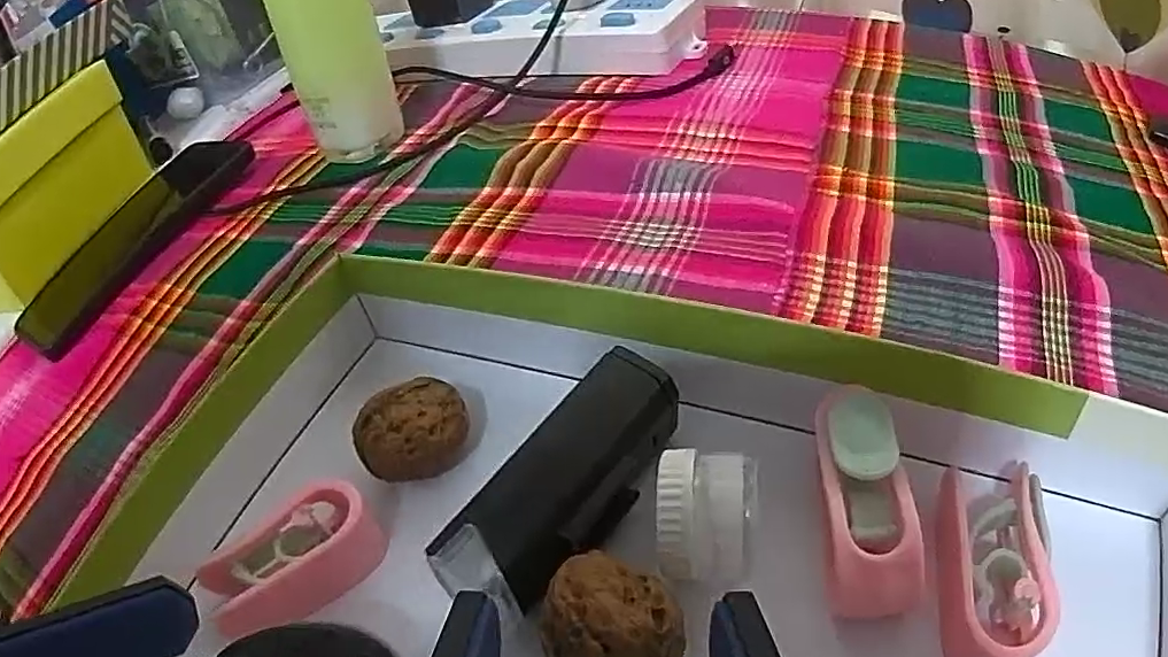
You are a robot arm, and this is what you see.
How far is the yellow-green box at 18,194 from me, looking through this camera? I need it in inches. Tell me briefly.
Estimated at 11.7in.

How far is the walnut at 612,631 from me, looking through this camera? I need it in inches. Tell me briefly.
Estimated at 4.8in.

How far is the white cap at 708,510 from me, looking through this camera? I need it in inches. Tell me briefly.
Estimated at 5.3in.

